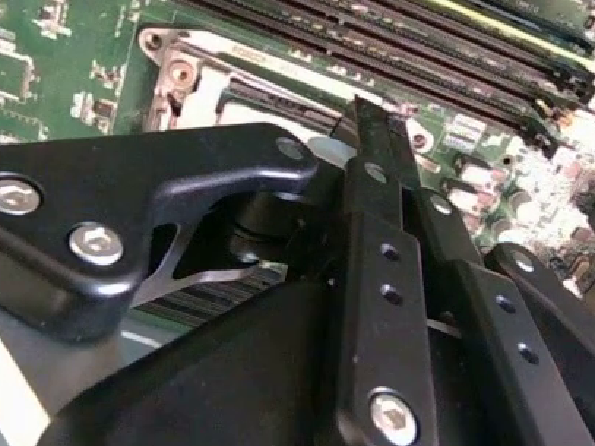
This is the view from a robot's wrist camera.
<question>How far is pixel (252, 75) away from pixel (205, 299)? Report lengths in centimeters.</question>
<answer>Best guess: 9.7 centimeters.</answer>
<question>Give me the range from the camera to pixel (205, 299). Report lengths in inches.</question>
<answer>9.4 inches, roughly.</answer>
